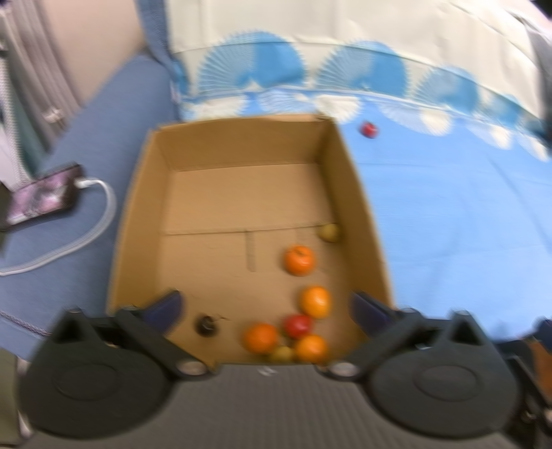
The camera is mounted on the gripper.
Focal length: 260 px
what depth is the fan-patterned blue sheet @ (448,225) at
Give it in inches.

About 16.3 inches.

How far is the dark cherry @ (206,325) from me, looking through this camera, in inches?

Looks like 11.6 inches.

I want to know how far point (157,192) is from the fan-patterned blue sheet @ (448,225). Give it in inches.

Estimated: 20.9 inches.

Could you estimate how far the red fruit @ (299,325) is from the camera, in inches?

Roughly 11.5 inches from the viewpoint.

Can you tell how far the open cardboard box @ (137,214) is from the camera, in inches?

Roughly 12.0 inches.

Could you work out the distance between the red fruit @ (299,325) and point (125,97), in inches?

That's roughly 20.0 inches.

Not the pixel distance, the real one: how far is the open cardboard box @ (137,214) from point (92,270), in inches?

3.7 inches or so.

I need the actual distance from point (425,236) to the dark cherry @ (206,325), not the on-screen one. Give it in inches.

approx 15.5 inches

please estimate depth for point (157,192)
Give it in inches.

Maybe 14.5 inches.

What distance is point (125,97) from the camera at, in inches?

I'd estimate 15.7 inches.

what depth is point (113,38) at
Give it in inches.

I'd estimate 21.7 inches.

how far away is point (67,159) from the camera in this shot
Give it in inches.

12.0 inches or so.

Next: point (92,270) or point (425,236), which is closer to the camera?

Point (92,270), I think.

